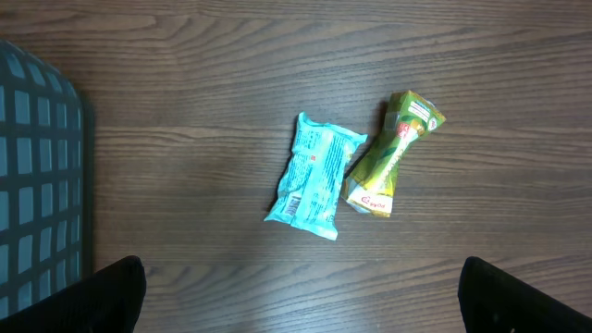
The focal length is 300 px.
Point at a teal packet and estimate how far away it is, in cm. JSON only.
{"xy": [326, 144], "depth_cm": 32.6}
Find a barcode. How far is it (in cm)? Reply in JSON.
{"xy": [294, 202], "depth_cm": 32.9}
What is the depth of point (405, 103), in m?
0.298
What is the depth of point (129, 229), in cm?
34.5
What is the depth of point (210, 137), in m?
0.345
